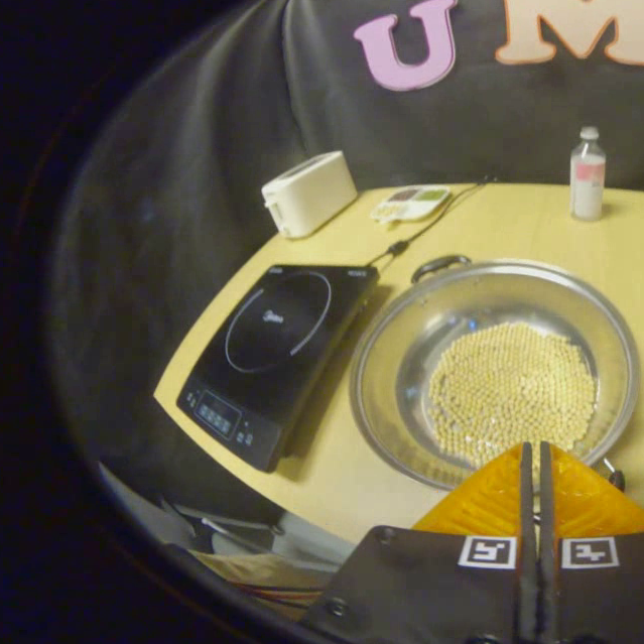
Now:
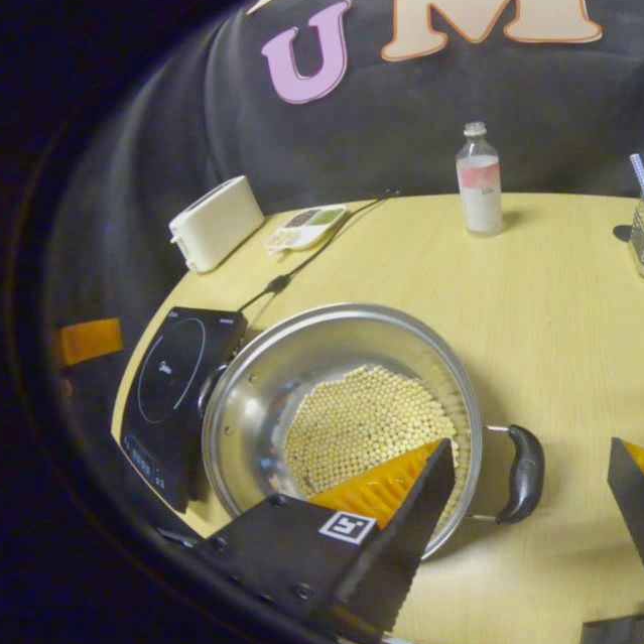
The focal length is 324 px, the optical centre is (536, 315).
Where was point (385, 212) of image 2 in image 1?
[488, 195]
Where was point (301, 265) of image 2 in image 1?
[417, 234]
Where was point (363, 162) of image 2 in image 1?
[464, 151]
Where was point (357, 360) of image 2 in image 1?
[506, 315]
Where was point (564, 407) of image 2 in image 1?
out of view
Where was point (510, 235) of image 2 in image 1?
[607, 222]
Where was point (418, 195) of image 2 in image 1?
[516, 183]
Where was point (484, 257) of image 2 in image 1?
[591, 239]
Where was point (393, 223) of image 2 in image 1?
[499, 206]
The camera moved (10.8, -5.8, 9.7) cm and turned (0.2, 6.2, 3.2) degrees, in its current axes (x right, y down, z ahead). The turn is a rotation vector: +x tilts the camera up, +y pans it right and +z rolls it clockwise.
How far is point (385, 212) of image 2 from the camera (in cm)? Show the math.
Same point in image 1: (488, 195)
Lens distortion: too large to triangulate
Depth by eye ≈ 60.4 cm
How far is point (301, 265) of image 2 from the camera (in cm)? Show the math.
Same point in image 1: (417, 234)
Lens distortion: too large to triangulate
Depth by eye ≈ 46.4 cm
